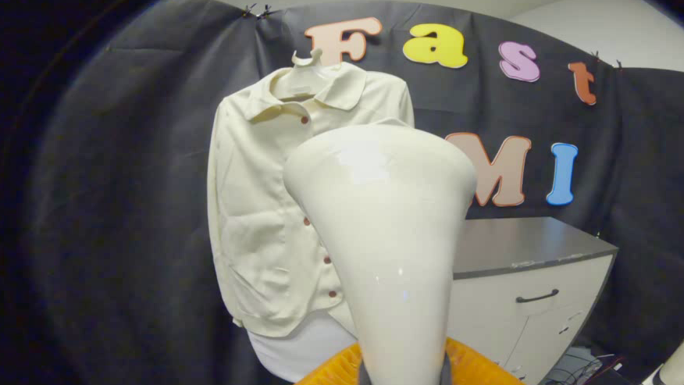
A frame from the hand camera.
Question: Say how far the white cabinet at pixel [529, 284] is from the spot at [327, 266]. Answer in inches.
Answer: It's about 15.4 in.

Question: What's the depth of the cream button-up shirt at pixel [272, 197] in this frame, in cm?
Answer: The depth is 44.8 cm.

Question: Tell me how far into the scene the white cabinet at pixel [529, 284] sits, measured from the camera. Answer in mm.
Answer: 347 mm, roughly.

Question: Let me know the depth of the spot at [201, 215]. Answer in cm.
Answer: It's about 58.2 cm away.

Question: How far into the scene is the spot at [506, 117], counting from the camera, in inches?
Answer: 27.9 in or so.

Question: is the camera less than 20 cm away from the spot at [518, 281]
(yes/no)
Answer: no

